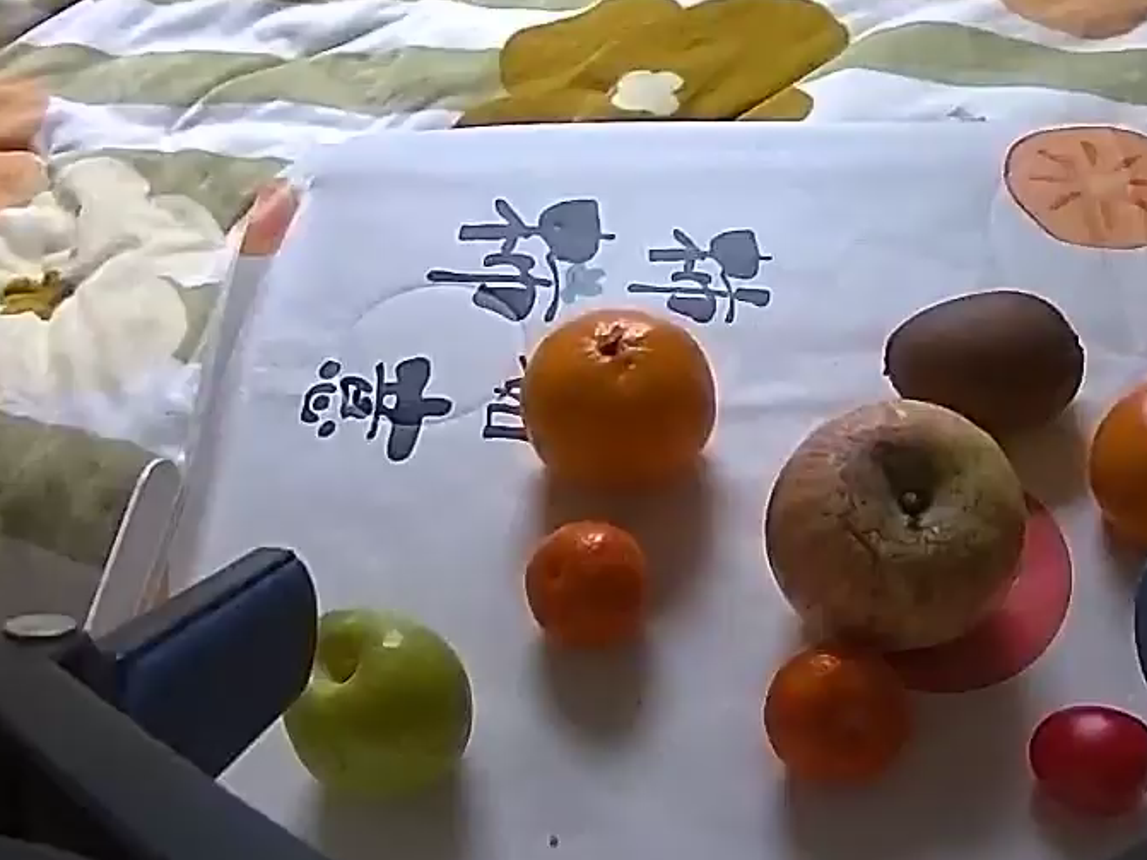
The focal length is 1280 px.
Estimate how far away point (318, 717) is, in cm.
30.7
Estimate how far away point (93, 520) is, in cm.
64.4
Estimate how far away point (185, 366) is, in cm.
71.0
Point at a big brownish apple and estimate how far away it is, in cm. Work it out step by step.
Location: (896, 525)
Edges: (766, 510), (1022, 542)
Apparent span = √((1022 - 766)² + (542 - 510)²) = 258 px
True span ≈ 7.1 cm
Depth = focal length · true span / apparent span = 1280 · 7.1 / 258 = 35.2 cm
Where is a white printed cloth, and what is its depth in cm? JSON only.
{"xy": [405, 812], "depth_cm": 32.9}
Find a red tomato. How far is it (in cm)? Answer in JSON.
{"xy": [1093, 756], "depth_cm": 31.3}
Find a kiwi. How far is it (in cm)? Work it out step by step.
Location: (987, 359)
Edges: (908, 318), (1076, 394)
Apparent span = √((1076 - 908)² + (394 - 318)²) = 184 px
True span ≈ 6.2 cm
Depth = focal length · true span / apparent span = 1280 · 6.2 / 184 = 43.1 cm
